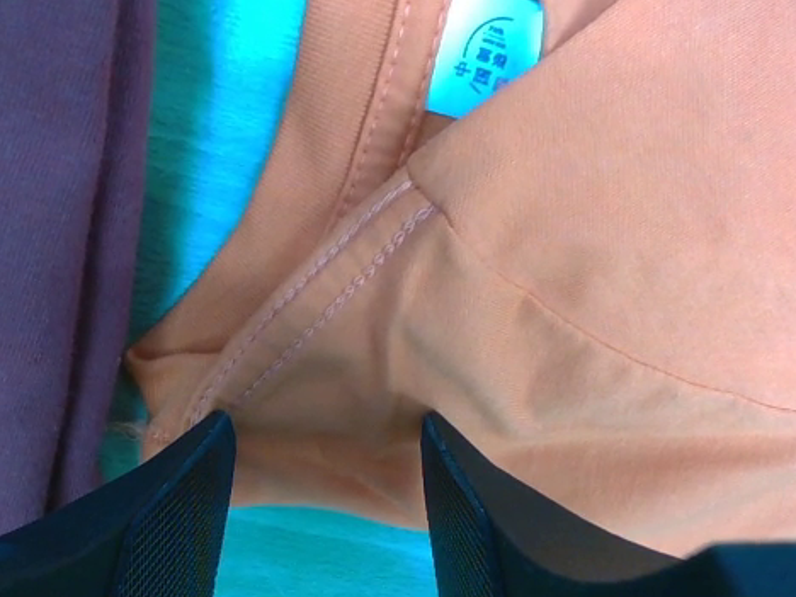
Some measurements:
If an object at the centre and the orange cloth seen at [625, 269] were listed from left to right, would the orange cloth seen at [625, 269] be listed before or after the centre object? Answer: after
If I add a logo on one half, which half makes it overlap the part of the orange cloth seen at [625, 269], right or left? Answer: right
